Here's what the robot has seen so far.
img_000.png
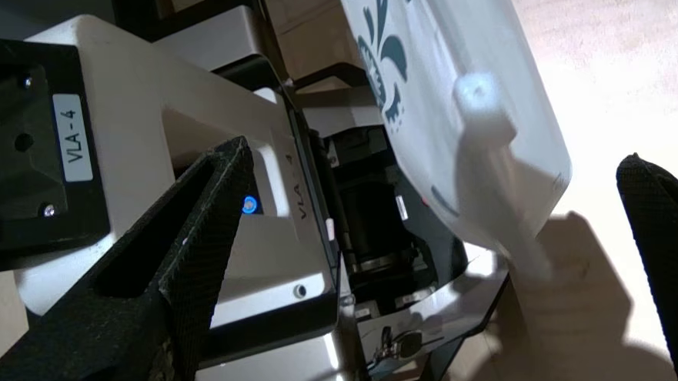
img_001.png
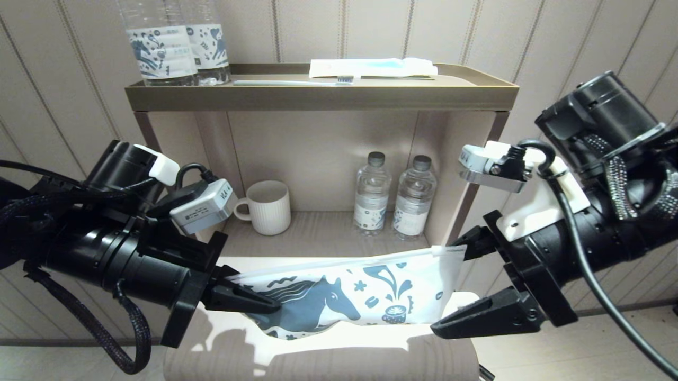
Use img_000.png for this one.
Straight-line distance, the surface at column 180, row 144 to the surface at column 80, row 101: 10 centimeters.
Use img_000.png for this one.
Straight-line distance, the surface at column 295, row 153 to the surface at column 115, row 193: 24 centimeters.
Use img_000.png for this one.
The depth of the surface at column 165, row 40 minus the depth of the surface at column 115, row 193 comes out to 27 centimeters.
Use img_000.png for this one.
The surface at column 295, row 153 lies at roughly 46 centimeters from the camera.
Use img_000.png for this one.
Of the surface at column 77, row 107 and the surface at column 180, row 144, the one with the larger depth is the surface at column 180, row 144.
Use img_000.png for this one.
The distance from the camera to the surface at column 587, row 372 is 27 centimeters.
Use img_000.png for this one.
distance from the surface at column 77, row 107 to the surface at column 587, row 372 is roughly 29 centimeters
